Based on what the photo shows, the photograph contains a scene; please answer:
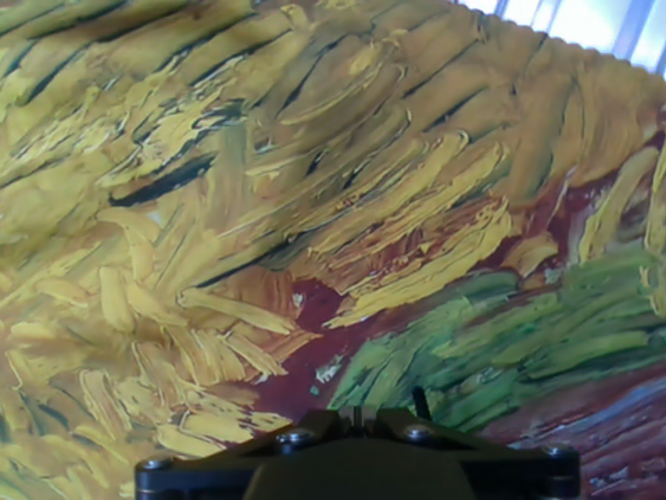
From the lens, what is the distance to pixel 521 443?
0.309 m

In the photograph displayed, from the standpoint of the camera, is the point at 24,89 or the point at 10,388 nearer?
the point at 24,89

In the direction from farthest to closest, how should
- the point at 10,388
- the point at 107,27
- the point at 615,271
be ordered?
the point at 10,388 > the point at 107,27 > the point at 615,271

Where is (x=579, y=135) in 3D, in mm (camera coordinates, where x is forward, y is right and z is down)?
(291, 116, -54)

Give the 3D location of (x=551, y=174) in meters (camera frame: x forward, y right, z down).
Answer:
(0.295, 0.105, -0.036)

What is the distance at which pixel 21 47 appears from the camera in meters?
0.322

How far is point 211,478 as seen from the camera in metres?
0.110

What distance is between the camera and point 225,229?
31.7cm

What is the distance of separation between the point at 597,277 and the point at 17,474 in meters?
0.320

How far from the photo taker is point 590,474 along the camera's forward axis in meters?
0.305

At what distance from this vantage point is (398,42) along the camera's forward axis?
29.6cm

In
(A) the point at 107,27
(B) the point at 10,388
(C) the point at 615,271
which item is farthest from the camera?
(B) the point at 10,388

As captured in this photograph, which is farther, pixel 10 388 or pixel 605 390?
pixel 10 388

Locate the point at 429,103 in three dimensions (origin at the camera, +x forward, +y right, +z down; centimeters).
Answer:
(29.8, 4.6, -7.0)

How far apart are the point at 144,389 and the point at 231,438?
5.2cm

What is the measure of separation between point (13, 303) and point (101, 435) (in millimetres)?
83

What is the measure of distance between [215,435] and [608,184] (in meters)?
0.233

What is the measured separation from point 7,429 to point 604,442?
12.20 inches

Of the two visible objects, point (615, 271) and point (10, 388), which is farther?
point (10, 388)

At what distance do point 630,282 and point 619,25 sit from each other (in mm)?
120

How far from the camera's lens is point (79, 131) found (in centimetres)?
32.4

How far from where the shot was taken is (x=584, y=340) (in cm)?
30.0

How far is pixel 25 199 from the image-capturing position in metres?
0.330
